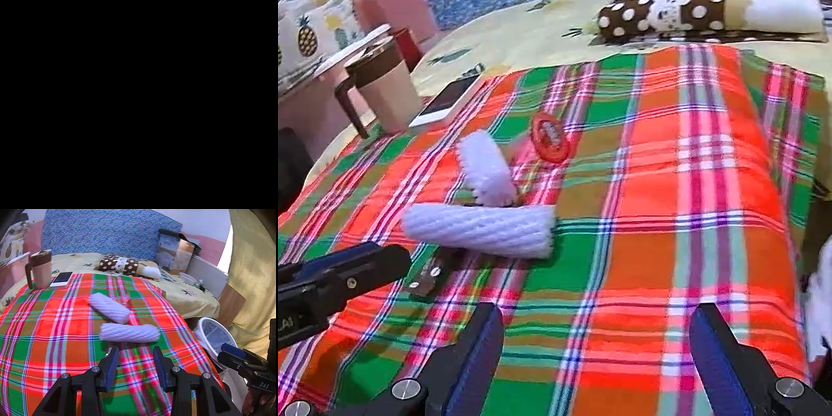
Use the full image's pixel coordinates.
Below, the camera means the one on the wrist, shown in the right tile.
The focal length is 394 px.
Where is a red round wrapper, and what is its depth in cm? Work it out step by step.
Position in the image: (550, 135)
Endpoints: (536, 114), (560, 163)
Apparent span = √((560 - 536)² + (163 - 114)²) = 55 px
Real span ≈ 4.8 cm
Distance = focal length · real span / apparent span = 394 · 4.8 / 55 = 34.4 cm
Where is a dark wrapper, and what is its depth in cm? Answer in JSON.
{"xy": [429, 275], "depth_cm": 26.3}
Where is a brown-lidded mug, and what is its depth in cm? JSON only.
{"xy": [382, 82], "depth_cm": 47.8}
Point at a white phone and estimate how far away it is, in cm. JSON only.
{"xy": [447, 101], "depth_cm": 52.7}
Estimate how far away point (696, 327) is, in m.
0.11
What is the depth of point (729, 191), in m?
0.26
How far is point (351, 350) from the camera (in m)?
0.23
